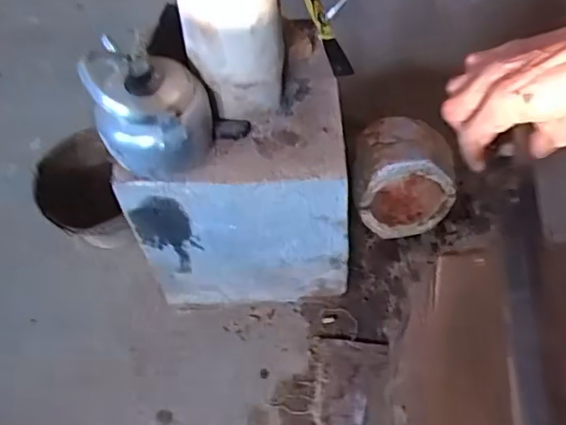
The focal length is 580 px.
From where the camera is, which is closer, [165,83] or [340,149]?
[165,83]

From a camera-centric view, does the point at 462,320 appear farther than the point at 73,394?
No

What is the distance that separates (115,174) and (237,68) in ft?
0.793

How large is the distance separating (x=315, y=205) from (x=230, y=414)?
43.8cm

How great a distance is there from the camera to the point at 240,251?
3.348 ft

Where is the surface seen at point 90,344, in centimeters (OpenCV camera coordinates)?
(-37.1, 25.6, 112.5)

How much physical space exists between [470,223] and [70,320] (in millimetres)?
841

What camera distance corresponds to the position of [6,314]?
3.720ft

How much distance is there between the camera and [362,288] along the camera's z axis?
1.171m

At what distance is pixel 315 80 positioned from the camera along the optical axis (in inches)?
37.22

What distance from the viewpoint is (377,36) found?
176.3cm

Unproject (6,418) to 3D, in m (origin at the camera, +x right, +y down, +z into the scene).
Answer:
(-0.502, 0.374, 1.058)

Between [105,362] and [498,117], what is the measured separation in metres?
0.905

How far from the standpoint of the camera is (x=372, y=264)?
1.233 metres

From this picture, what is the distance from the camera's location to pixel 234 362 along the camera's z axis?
112.0cm

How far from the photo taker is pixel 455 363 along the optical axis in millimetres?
515

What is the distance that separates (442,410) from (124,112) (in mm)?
507

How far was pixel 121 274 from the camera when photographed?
1.212 meters

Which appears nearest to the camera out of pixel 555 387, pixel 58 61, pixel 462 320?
pixel 555 387

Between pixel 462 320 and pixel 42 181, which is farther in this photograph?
pixel 42 181

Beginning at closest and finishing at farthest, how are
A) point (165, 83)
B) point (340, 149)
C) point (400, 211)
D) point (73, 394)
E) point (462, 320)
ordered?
1. point (462, 320)
2. point (165, 83)
3. point (340, 149)
4. point (73, 394)
5. point (400, 211)

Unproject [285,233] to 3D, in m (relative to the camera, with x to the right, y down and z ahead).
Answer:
(0.004, 0.035, 0.980)

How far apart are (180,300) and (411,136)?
0.564 meters
